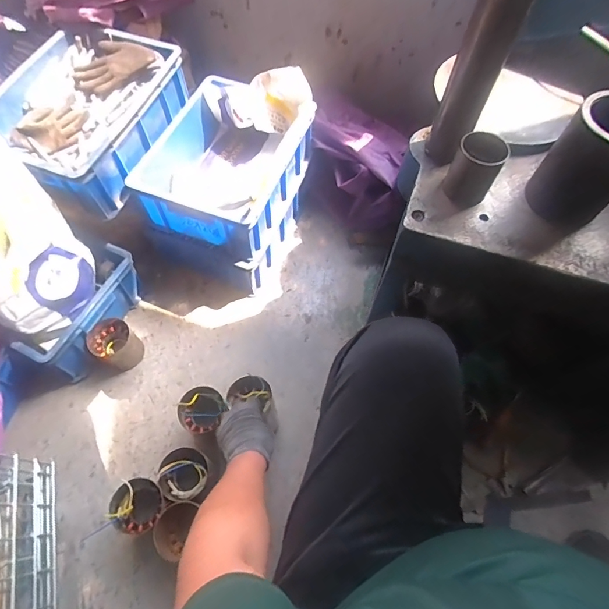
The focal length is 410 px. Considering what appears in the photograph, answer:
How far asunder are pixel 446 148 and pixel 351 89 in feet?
2.467

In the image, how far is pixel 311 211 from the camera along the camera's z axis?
1.167 meters

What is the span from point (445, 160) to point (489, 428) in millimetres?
568

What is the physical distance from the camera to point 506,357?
879 mm

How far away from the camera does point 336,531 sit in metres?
0.423

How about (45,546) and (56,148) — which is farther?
(56,148)

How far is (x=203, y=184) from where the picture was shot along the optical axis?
102.8 centimetres

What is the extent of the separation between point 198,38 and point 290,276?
0.812m

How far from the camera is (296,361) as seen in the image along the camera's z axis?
97.0cm

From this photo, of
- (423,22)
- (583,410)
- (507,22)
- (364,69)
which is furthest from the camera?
(364,69)

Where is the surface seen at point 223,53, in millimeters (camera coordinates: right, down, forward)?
(-255, -788, 1297)

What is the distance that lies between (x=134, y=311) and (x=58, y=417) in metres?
0.291

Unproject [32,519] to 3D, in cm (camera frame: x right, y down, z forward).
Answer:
(-43.7, 34.5, 66.2)

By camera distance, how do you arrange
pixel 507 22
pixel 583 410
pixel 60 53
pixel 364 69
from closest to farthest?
pixel 507 22
pixel 583 410
pixel 60 53
pixel 364 69

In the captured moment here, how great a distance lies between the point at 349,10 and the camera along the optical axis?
1.128 metres

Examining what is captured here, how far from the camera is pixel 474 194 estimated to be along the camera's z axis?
0.617 metres

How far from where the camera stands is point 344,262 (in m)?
1.122

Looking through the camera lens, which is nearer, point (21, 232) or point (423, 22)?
point (21, 232)

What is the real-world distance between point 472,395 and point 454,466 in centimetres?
46.2

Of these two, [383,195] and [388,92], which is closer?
[383,195]

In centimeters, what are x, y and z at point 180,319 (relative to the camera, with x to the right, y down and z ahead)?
(-31.0, 3.7, 102.8)

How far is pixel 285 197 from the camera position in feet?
3.370

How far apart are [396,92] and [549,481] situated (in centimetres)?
111.3
